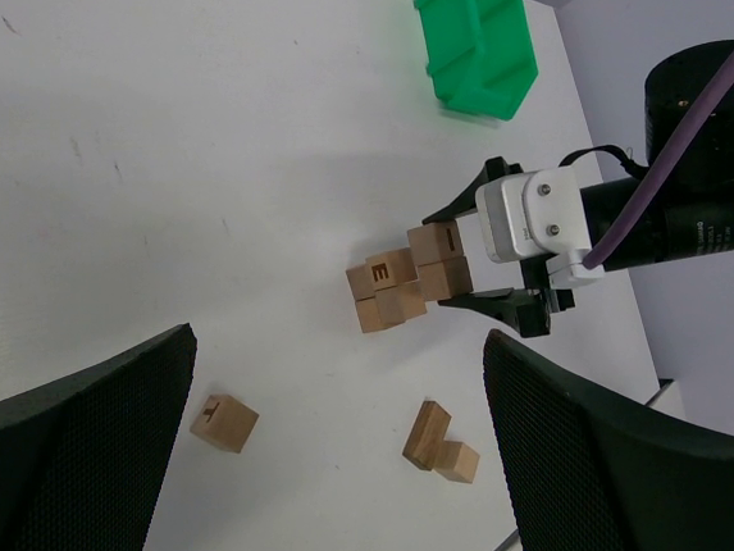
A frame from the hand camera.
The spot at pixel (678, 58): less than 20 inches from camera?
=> yes
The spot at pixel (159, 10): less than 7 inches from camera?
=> no
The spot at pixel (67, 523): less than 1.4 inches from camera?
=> no
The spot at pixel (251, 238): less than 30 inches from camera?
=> yes
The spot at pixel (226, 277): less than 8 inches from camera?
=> no
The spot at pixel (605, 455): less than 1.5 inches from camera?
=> no
